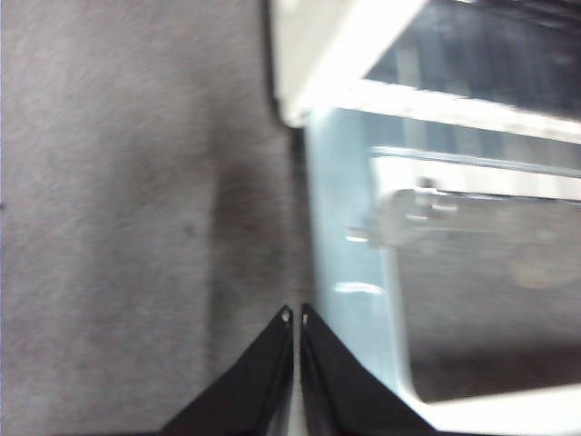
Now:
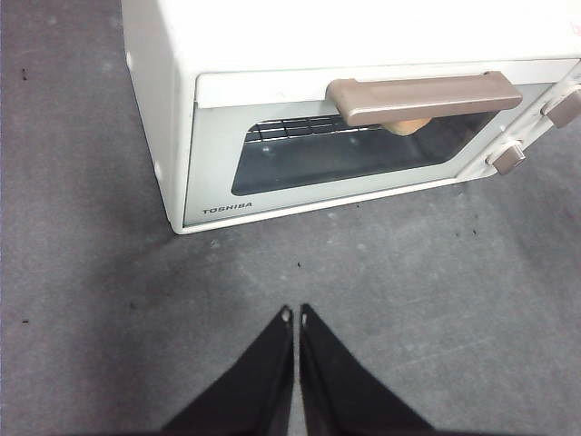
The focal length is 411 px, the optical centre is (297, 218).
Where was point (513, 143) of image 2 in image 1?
out of view
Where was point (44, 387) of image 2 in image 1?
[12, 336]
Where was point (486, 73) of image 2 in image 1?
out of view
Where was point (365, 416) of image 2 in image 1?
on the gripper
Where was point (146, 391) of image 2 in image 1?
[183, 388]
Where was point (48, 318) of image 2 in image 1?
[46, 213]
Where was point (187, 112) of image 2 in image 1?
out of view
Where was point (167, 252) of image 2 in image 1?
[262, 159]
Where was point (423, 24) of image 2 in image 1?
out of view
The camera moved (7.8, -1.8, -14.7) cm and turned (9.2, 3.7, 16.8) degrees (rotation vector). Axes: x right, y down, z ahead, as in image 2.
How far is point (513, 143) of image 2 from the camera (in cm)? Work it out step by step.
In image 1: out of view, so can't triangulate
Depth by eye ≈ 40.8 cm
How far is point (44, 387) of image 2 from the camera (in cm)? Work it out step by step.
In image 1: (12, 336)
Lens distortion: small
Without the rotation = (12, 336) rotated by (-9.2, -3.7, -16.8) degrees = (9, 513)
Parallax in y = 513 - 387 = 126 px
Pixels from centre = 513 - 218 = 295 px
Depth = (focal length · move down - pixels from centre · move ahead) / parallax = (411 · (-1.8) - 295 · (-14.7)) / 126 = (-739.8 - (-4336.5)) / 126 = 3596.7 / 126 = 28.5 cm
